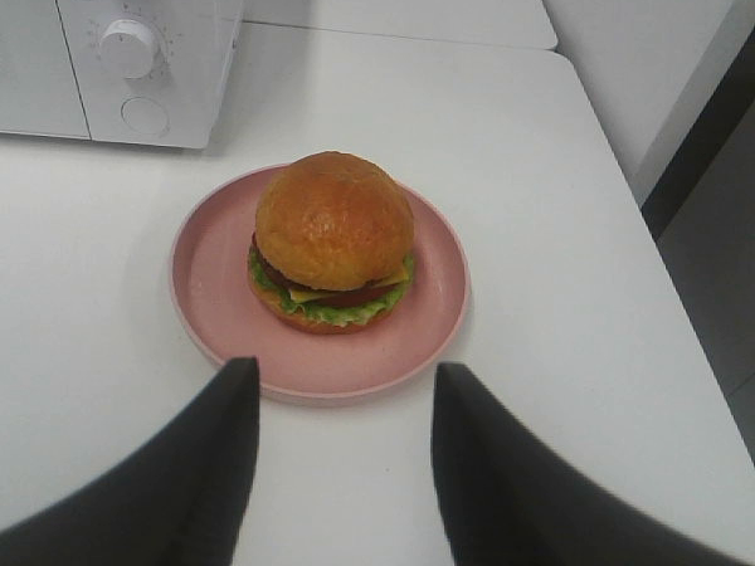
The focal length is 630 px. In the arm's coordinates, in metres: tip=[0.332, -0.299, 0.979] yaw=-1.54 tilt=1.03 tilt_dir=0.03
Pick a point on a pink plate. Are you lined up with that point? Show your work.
Pink plate: at (203, 292)
Spot straight below the gripper: below the picture
Offset right in the picture: about -0.095 m
Offset up in the picture: about 0.189 m
Picture right, in the arm's axes = (cos(yaw), sin(yaw)) = (cos(-1.54), sin(-1.54)) = (0.031, -1.000)
Picture up, in the arm's axes = (-sin(yaw), cos(yaw)) = (1.000, 0.031)
Move = offset right * picture right + offset up * picture up = -0.095 * (0.031, -1.000) + 0.189 * (1.000, 0.031) = (0.186, 0.101) m
New position = tip + move = (0.332, -0.299) + (0.186, 0.101) = (0.518, -0.198) m
Length of the move = sqrt(0.186^2 + 0.101^2) = 0.212 m
Lined up (within 0.02 m)? 0.212 >= 0.02, so no
